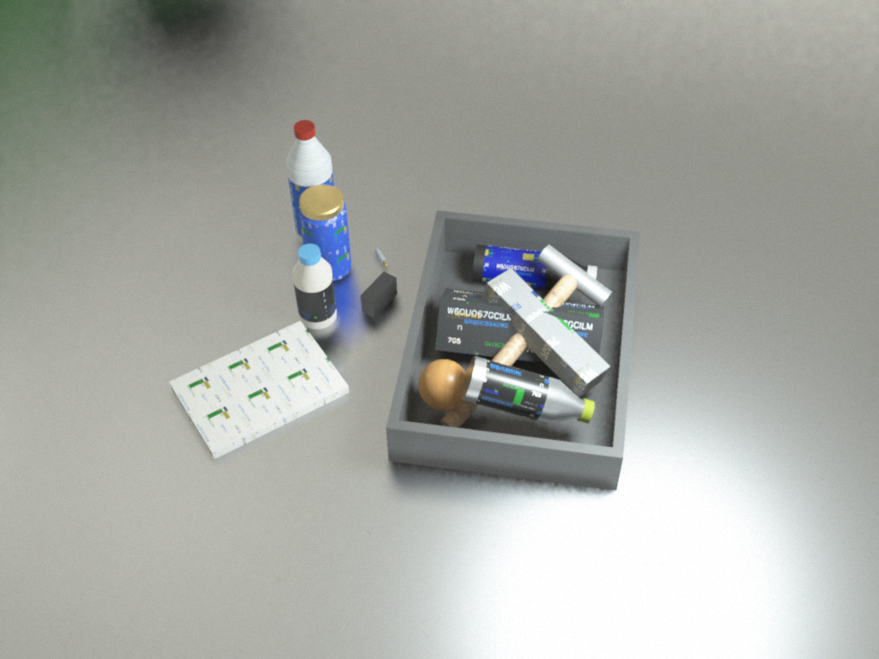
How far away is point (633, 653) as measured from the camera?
1366 millimetres

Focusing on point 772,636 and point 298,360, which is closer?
point 772,636

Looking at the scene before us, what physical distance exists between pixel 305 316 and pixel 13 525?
0.479 meters

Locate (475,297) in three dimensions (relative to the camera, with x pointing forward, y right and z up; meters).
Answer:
(1.619, 0.049, 0.045)

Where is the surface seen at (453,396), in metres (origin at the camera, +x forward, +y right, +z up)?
(1.517, 0.018, -0.087)

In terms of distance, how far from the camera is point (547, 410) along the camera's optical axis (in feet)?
4.859

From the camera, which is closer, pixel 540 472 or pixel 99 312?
pixel 540 472

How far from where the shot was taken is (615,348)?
5.441 feet

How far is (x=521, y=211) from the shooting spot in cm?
184.4

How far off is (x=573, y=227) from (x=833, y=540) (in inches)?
22.28

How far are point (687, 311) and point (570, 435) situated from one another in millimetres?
289

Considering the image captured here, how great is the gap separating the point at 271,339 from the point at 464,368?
27.7cm

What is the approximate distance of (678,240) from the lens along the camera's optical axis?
1799mm

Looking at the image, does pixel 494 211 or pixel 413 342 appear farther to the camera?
pixel 494 211

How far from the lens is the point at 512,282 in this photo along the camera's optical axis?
5.233 feet

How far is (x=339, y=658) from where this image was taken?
136.6cm

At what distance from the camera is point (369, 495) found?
4.952 ft
